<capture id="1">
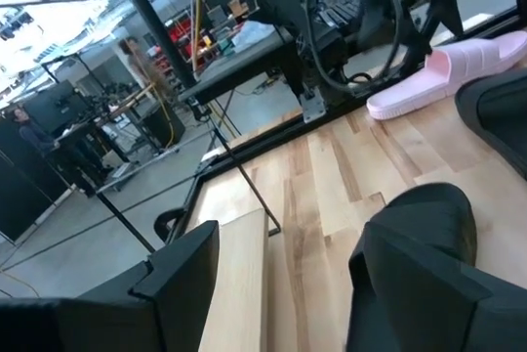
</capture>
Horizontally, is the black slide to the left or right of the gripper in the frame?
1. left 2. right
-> 2
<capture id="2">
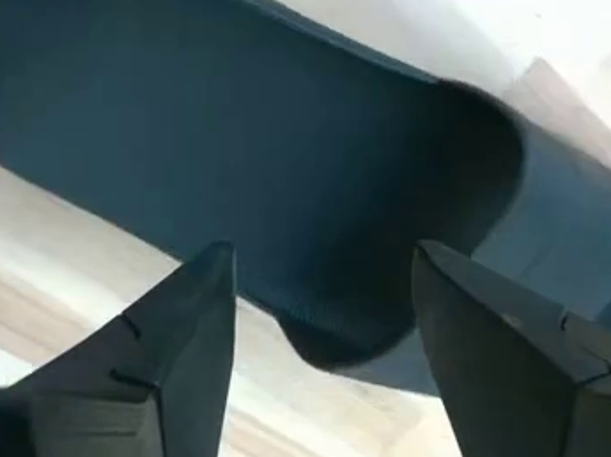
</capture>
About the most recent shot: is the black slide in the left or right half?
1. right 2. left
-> 2
